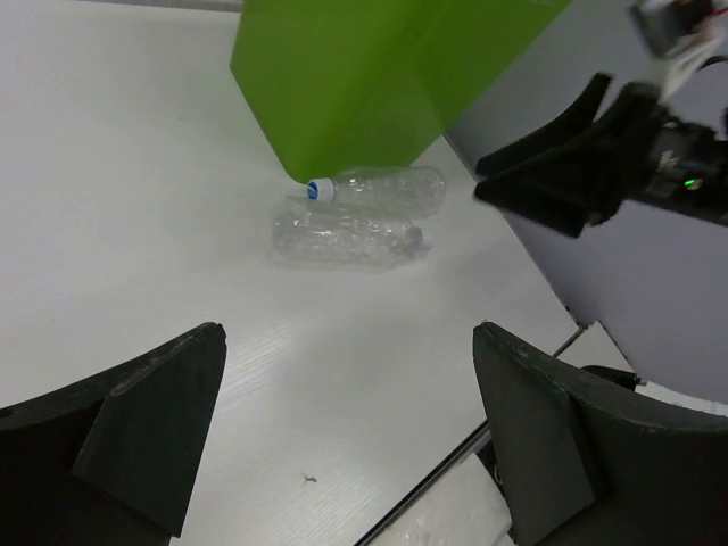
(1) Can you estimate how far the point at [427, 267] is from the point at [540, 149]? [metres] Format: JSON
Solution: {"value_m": 0.298}
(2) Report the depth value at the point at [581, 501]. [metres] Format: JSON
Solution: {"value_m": 0.077}
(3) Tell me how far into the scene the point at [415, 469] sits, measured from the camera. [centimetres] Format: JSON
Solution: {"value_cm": 47.7}
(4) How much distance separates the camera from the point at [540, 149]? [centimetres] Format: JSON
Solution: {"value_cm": 34.7}
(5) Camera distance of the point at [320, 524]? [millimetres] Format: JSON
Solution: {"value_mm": 404}
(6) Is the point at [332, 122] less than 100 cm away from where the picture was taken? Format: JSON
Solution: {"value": true}
